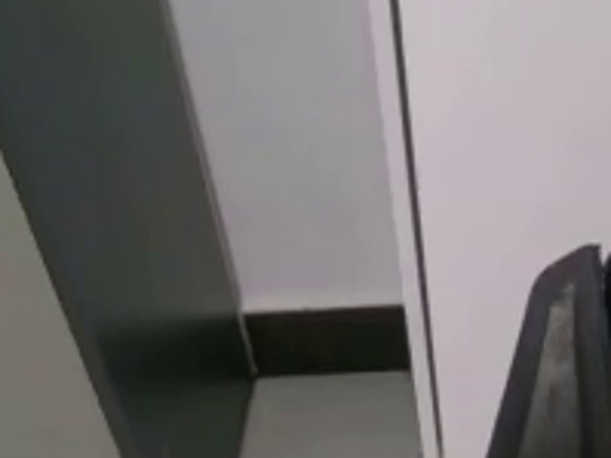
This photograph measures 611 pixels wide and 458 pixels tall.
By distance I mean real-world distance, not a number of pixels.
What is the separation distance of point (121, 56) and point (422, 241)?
0.626ft

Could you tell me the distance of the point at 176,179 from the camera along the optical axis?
59.0cm

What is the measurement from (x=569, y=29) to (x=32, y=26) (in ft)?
0.67

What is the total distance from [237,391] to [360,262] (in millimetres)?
118

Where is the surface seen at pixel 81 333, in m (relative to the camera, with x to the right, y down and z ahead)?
(-0.092, 0.045, 0.452)

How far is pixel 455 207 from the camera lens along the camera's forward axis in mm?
389

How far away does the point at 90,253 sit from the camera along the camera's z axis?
0.46 m

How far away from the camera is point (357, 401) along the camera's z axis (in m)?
0.70

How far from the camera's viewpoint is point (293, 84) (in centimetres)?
60.9

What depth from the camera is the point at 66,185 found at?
439mm

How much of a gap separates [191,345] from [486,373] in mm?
211

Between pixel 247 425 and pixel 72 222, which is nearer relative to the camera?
pixel 72 222

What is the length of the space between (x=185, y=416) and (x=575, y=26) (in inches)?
12.82

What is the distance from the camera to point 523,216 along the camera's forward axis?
1.273 ft

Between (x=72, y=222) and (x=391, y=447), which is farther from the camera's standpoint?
(x=391, y=447)

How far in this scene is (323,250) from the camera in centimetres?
67.2

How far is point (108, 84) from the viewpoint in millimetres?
495

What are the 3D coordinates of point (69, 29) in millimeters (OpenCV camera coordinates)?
(-94, -81, 456)

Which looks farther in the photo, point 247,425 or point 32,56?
point 247,425

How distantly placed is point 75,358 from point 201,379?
0.513 feet

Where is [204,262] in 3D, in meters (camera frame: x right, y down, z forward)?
(-0.058, 0.022, 0.633)
